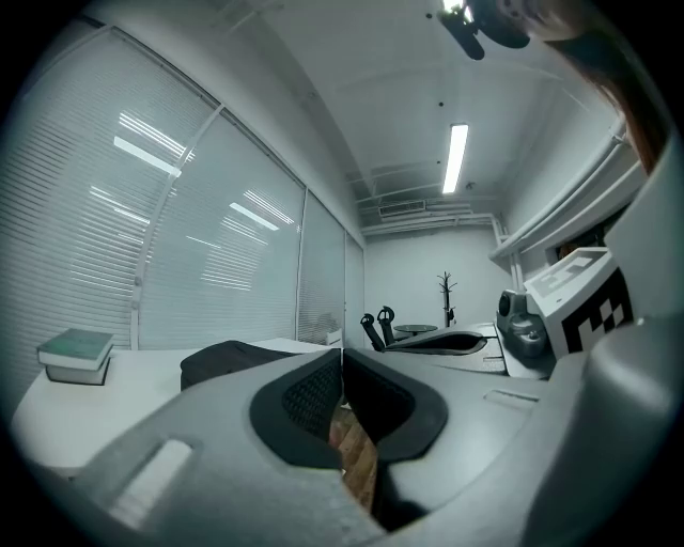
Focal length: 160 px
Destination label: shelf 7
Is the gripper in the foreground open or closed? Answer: Closed, with the fingertips meeting
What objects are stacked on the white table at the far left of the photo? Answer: Two books
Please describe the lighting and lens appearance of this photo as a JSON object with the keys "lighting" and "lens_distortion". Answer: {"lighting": "artificial indoor light", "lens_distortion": "strong fisheye with dark corners"}
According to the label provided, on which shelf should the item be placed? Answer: The item should be placed on shelf 7.
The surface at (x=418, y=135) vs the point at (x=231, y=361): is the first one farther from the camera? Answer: yes
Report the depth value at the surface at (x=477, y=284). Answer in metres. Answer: 2.630 metres
